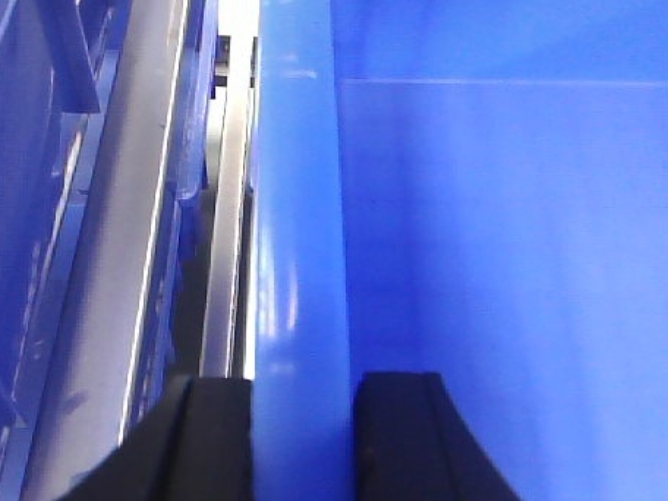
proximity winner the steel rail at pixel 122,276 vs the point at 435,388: The point at 435,388.
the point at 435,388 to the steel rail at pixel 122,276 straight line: 25 centimetres.
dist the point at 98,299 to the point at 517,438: 18 centimetres.
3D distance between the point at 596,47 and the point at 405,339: 16 centimetres.
